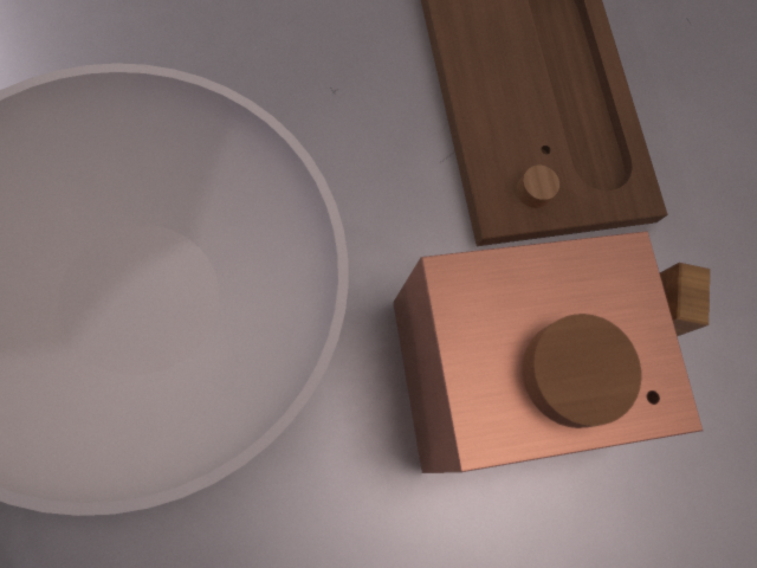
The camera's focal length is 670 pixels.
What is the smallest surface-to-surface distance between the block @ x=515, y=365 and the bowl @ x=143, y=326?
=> 25 mm
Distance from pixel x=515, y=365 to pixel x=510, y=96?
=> 161 mm
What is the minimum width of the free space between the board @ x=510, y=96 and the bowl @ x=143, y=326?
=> 78 mm
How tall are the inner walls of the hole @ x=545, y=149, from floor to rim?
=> 5 mm
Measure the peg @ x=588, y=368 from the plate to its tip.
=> 12 mm
